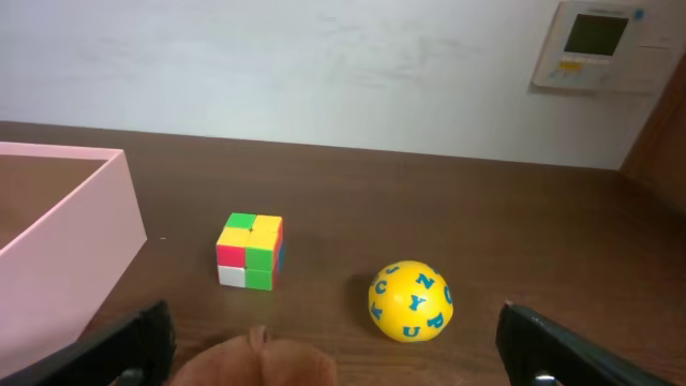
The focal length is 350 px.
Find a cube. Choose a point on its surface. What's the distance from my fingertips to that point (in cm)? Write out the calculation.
Where the fingertips would meet: at (339, 319), depth ≈ 9.5 cm
Cube: at (251, 237), depth ≈ 30.6 cm
Ahead = object depth - fingertip depth = 30.6 - 9.5 = 21.1 cm
Right of the fingertips ≈ -7.8 cm
Down from the fingertips ≈ 0.5 cm
Distance = √(ahead² + right² + down²) = √(21.1² + (-7.8)² + 0.5²) = 22.5 cm
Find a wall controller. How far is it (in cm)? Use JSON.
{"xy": [596, 58], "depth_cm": 54.1}
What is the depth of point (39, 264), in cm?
21.3
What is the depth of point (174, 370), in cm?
25.0
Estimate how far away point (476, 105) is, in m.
0.59
